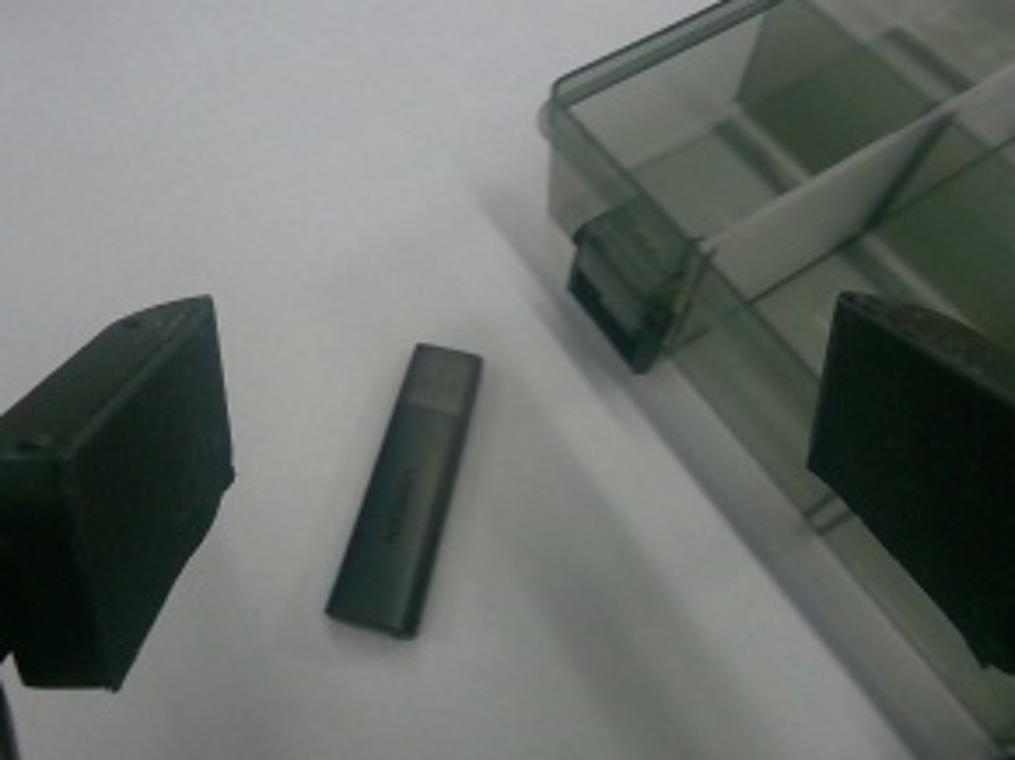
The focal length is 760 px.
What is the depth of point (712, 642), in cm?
14.6
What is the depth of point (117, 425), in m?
0.074
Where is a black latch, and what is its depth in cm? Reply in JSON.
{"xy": [628, 278], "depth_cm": 15.1}
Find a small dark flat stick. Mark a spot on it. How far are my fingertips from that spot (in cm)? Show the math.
Where the fingertips would meet: at (527, 411), depth ~ 11.2 cm
Small dark flat stick: at (407, 488), depth ~ 15.4 cm
Ahead = object depth - fingertip depth = 15.4 - 11.2 = 4.2 cm
Right of the fingertips ~ -2.1 cm
Down from the fingertips ~ 1.9 cm
Distance = sqrt(ahead**2 + right**2 + down**2) = sqrt(4.2**2 + (-2.1)**2 + 1.9**2) = 5.1 cm
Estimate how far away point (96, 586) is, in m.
0.071
